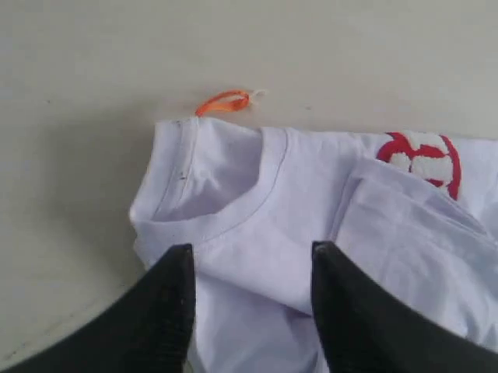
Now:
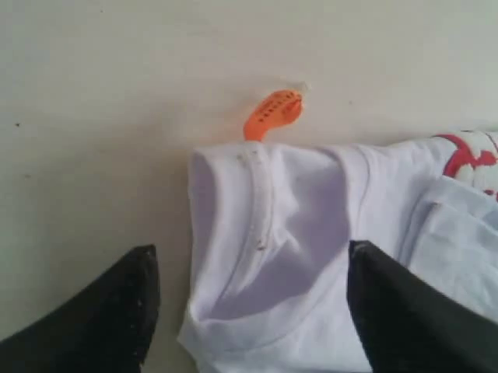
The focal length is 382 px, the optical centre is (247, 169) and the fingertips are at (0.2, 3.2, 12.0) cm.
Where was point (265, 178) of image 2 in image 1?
[191, 134]
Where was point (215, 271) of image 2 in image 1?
[150, 189]
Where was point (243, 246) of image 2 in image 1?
[170, 176]
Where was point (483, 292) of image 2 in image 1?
[421, 265]
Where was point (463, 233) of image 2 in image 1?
[396, 209]
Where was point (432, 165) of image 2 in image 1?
[360, 149]
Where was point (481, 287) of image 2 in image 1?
[419, 260]
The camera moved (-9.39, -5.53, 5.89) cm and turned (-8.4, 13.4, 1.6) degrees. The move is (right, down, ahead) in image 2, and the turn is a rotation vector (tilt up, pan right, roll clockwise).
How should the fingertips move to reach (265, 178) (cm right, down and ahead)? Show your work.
In image 1: (191, 134)
Lens distortion: small
Without the rotation = (191, 134) rotated by (8.4, -13.4, -1.6) degrees = (90, 75)
Parallax in x = 90 − 265 = -175 px
Pixels from centre = 90 − 247 = -157 px
Depth = (focal length × move right − pixels from centre × move ahead) / parallax = (382 × (-9.39) − (-157) × 5.89) / (-175) = (-3586.98 − (-924.73)) / (-175) = -2662.25 / (-175) = 15.2 cm
Right of the camera = (x − centre x) × depth / focal length = (265 − 247) × 15.2 / 382 = 0.7 cm
Down from the camera = (y − centre y) × depth / focal length = (178 − 169) × 15.2 / 382 = 0.4 cm
Offset = (right, down, depth) − fingertips = (0.7, 0.4, 15.2) − (0.2, 3.2, 12.0) = (0.5, -2.8, 3.2) cm
Between the fingers? no
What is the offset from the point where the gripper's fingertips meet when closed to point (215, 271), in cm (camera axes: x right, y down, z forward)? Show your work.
In image 1: (150, 189)
Lens distortion: small
Without the rotation = (150, 189) rotated by (8.4, -13.4, -1.6) degrees = (46, 136)
Parallax in x = 46 − 215 = -169 px
Pixels from centre = 46 − 247 = -201 px
Depth = (focal length × move right − pixels from centre × move ahead) / parallax = (382 × (-9.39) − (-201) × 5.89) / (-169) = (-3586.98 − (-1183.89)) / (-169) = -2403.09 / (-169) = 14.2 cm
Right of the camera = (x − centre x) × depth / focal length = (215 − 247) × 14.2 / 382 = -1.2 cm
Down from the camera = (y − centre y) × depth / focal length = (271 − 169) × 14.2 / 382 = 3.8 cm
Offset = (right, down, depth) − fingertips = (-1.2, 3.8, 14.2) − (0.2, 3.2, 12.0) = (-1.4, 0.6, 2.2) cm
Between the fingers? no
